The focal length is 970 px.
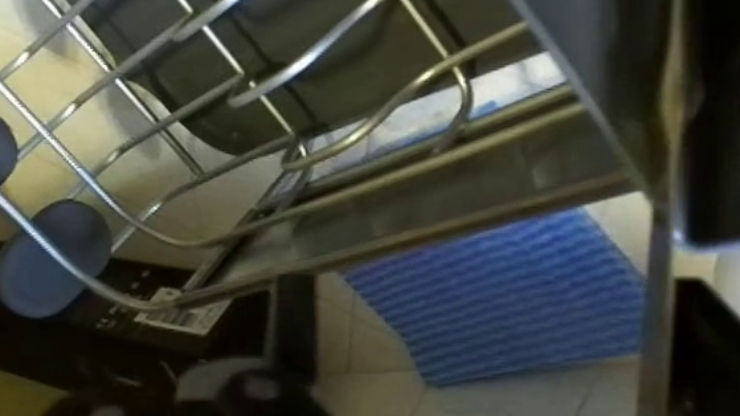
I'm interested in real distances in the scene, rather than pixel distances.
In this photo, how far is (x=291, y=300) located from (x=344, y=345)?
449 mm

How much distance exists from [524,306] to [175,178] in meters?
0.178

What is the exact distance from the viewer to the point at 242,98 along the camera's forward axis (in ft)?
1.113

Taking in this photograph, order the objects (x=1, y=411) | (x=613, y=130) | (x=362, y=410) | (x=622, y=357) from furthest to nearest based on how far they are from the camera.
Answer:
(x=1, y=411) > (x=362, y=410) > (x=622, y=357) > (x=613, y=130)

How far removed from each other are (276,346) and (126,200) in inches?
14.05

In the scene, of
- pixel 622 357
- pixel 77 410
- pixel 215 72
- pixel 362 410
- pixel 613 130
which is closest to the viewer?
pixel 77 410

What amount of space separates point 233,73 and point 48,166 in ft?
0.406

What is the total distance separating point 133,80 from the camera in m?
0.434

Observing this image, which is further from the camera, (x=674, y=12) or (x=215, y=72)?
(x=215, y=72)

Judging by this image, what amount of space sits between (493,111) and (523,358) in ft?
0.687

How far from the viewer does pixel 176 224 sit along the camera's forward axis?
17.96 inches

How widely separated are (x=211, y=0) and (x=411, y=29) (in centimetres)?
8.5

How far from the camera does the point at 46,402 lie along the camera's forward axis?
0.898m

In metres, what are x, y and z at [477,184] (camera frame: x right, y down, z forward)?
(0.031, -0.007, 0.285)

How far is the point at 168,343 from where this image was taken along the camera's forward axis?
57.2 centimetres

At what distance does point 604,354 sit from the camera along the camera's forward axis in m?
0.469

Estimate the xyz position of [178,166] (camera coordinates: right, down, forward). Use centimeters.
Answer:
(-9.1, -2.0, 45.3)

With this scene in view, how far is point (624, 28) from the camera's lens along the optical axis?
180 mm

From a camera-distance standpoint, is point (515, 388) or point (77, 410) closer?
point (77, 410)

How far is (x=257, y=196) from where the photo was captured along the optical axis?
0.424 m

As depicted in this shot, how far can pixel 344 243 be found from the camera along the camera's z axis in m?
0.322

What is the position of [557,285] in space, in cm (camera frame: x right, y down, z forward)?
(8.5, 3.5, 44.8)

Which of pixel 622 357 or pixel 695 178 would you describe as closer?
pixel 695 178
